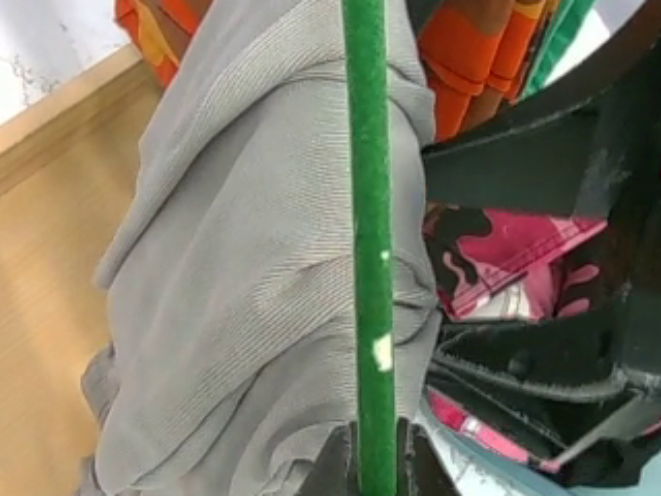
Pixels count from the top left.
* **estimated depth of the grey fabric seen at (244, 238):** 214 millimetres
* **pixel (104, 298) or pixel (191, 391) in front:** Pixel (191, 391)
* **camera-to-pixel (533, 238) distance:** 481 millimetres
* **deeper object, pixel (38, 379) vs pixel (420, 480):** Pixel (38, 379)
